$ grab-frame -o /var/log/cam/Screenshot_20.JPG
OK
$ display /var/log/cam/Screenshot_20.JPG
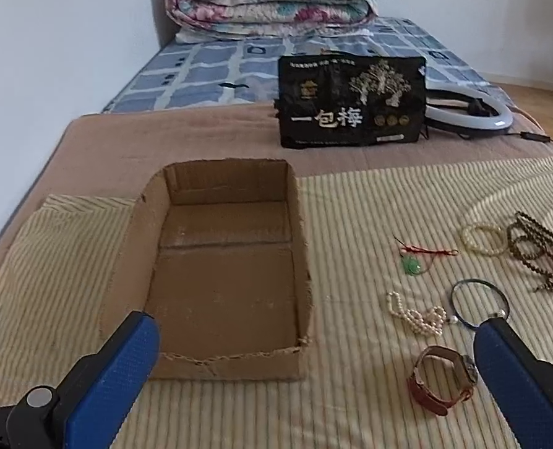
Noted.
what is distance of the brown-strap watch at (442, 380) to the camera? 29.8 centimeters
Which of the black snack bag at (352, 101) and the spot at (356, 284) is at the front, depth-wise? the spot at (356, 284)
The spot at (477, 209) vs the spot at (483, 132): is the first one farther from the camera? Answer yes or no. no
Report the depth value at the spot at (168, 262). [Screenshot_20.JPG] 41.4 centimeters
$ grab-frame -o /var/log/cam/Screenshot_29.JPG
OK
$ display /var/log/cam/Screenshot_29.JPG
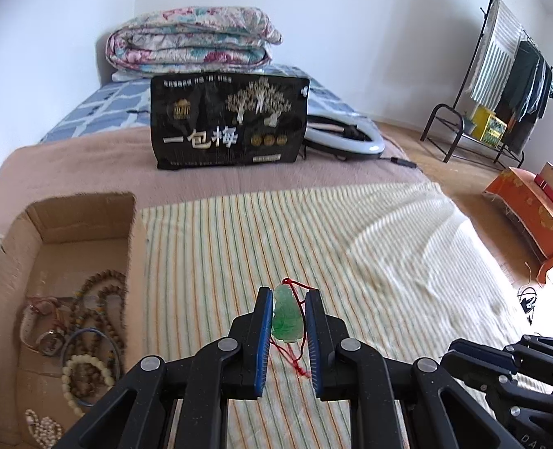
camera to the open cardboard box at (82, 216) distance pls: 21.6 centimeters
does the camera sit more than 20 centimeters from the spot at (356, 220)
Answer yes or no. yes
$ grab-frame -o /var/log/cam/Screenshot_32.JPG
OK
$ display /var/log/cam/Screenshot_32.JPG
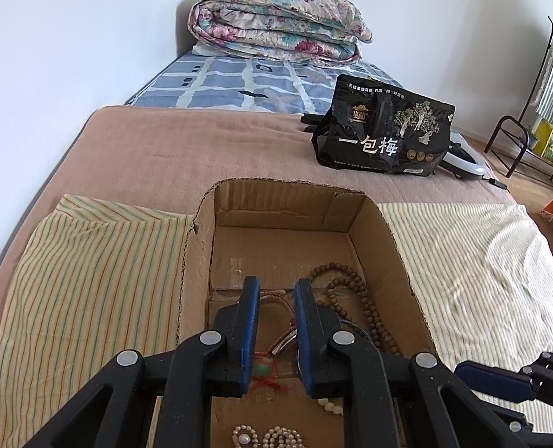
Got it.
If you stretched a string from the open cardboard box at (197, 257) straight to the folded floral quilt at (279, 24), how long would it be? 102.5 centimeters
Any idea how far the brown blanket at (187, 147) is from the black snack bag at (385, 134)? 31.2 centimeters
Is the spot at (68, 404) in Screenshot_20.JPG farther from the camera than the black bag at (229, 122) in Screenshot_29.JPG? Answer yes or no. no
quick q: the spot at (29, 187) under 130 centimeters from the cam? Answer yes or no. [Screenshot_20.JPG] yes
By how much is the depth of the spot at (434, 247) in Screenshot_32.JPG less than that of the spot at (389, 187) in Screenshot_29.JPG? 9.0 centimeters
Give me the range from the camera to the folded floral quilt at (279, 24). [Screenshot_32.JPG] 84.8 centimeters
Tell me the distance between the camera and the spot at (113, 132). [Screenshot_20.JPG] 66.1 centimeters
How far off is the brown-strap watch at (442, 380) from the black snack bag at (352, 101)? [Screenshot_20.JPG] 42.4 centimeters
